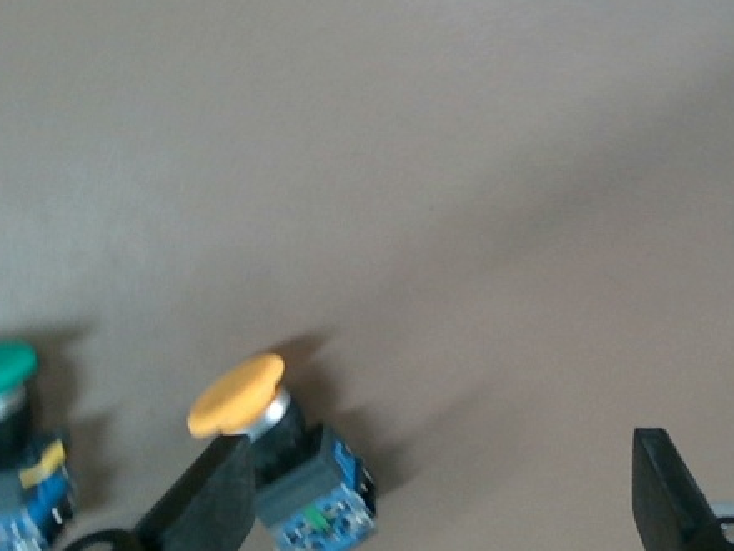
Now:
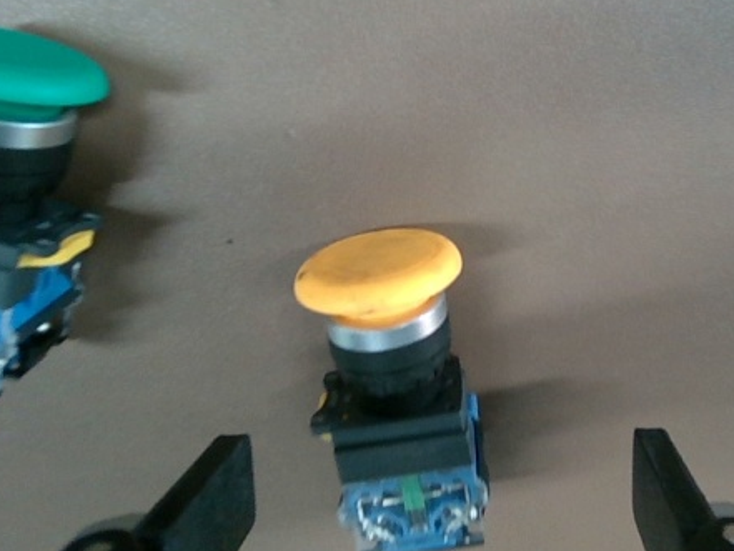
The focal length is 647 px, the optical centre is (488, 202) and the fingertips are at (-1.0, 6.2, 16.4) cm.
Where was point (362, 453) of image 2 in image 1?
[269, 505]
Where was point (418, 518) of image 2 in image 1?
[327, 532]
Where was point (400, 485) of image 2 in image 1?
[304, 515]
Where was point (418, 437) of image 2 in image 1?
[299, 480]
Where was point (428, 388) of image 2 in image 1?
[295, 450]
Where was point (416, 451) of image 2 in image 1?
[302, 490]
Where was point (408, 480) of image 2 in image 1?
[307, 510]
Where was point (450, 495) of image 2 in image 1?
[341, 509]
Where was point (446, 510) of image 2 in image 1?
[343, 519]
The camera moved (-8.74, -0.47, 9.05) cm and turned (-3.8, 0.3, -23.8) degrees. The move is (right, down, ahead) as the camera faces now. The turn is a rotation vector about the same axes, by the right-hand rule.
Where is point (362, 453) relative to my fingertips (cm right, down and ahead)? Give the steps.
In image 1: (269, 505)
Lens distortion: small
Corrected for the turn = (269, 505) rotated by (3.8, -0.3, 23.8) degrees = (177, 345)
Parallax in x = 177 - 362 = -185 px
Pixels from centre = 177 - 488 = -311 px
Depth = (focal length × move right - pixels from centre × move ahead) / parallax = (647 × (-8.74) - (-311) × 9.05) / (-185) = (-5654.78 - (-2814.55)) / (-185) = -2840.23 / (-185) = 15.4 cm
Right of the camera = (x - centre x) × depth / focal length = (362 - 488) × 15.4 / 647 = -3.0 cm
Down from the camera = (y - centre y) × depth / focal length = (453 - 202) × 15.4 / 647 = 6.0 cm
From the fingertips = (right, down, depth) - fingertips = (-3.0, 6.0, 15.4) - (-1.0, 6.2, 16.4) = (-2.0, -0.2, -1.0) cm
Between the fingers? yes
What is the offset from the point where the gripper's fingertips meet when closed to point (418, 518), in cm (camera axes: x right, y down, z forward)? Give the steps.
In image 1: (327, 532)
Lens distortion: small
Corrected for the turn = (327, 532) rotated by (3.8, -0.3, 23.8) degrees = (220, 391)
Parallax in x = 220 - 418 = -198 px
Pixels from centre = 220 - 488 = -268 px
Depth = (focal length × move right - pixels from centre × move ahead) / parallax = (647 × (-8.74) - (-268) × 9.05) / (-198) = (-5654.78 - (-2425.4)) / (-198) = -3229.38 / (-198) = 16.3 cm
Right of the camera = (x - centre x) × depth / focal length = (418 - 488) × 16.3 / 647 = -1.8 cm
Down from the camera = (y - centre y) × depth / focal length = (518 - 202) × 16.3 / 647 = 8.0 cm
From the fingertips = (right, down, depth) - fingertips = (-1.8, 8.0, 16.3) - (-1.0, 6.2, 16.4) = (-0.8, 1.8, -0.1) cm
Between the fingers? maybe
